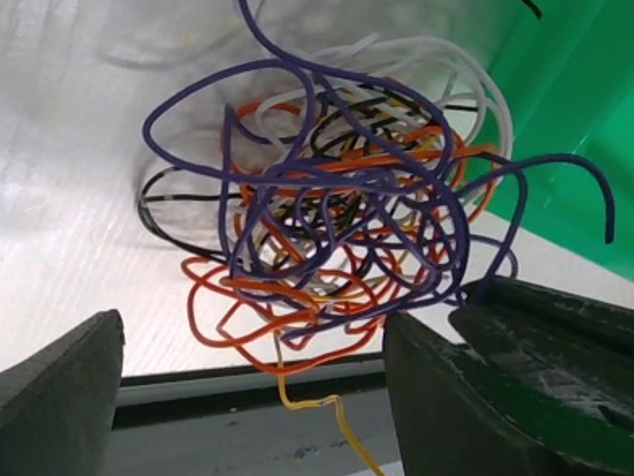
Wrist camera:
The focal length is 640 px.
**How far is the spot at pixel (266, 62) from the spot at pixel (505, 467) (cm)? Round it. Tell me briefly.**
About 11 cm apart.

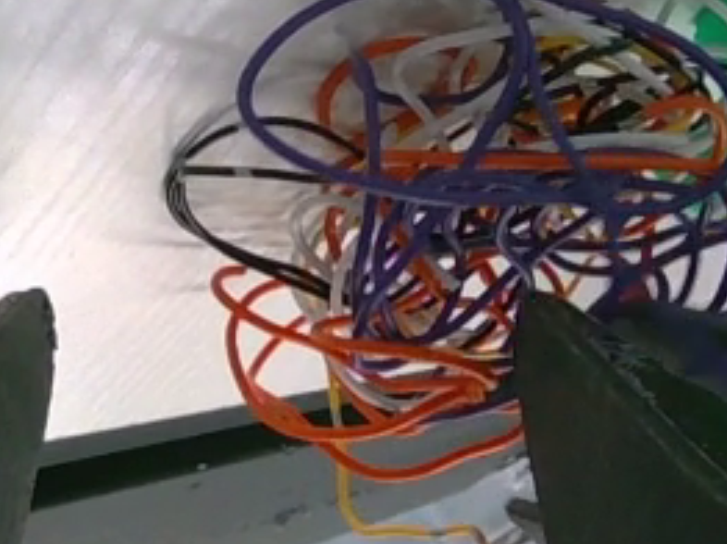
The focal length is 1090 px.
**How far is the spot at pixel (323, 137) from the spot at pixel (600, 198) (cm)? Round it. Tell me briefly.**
About 5 cm apart.

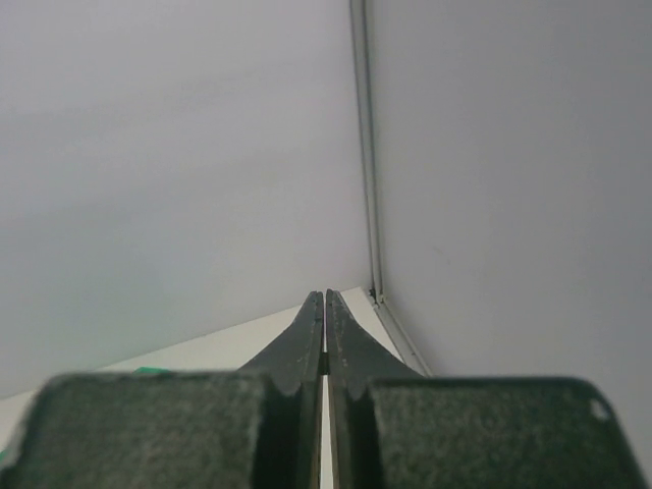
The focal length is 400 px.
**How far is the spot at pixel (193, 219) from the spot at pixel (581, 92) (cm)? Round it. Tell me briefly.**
About 66 cm apart.

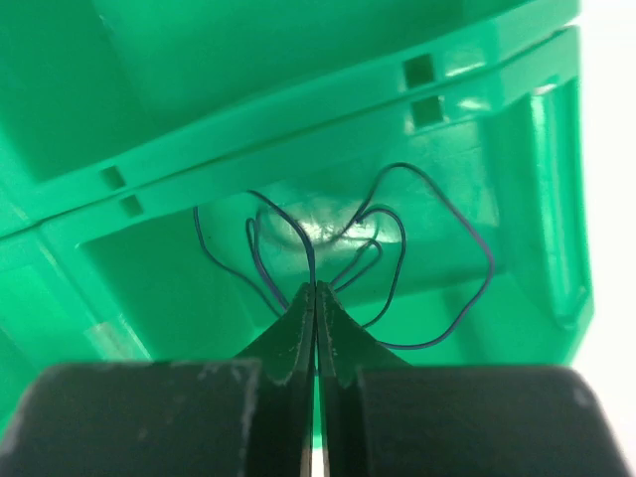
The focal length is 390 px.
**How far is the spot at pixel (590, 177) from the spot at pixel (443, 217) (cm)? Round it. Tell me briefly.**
About 7 cm apart.

